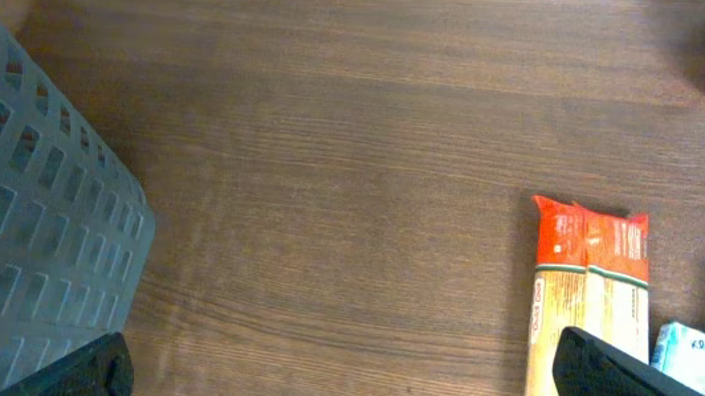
sensor-to-spot at [166, 17] distance: 51.5 centimetres
the spot at [195, 382] observed depth: 35.7 centimetres
the spot at [11, 368] distance from lens: 22.8 centimetres
the spot at [349, 261] depth value: 38.8 centimetres
the spot at [66, 388]-to-spot at [69, 347] depth gap: 20.9 centimetres
the spot at [396, 282] camera distance: 37.8 centimetres
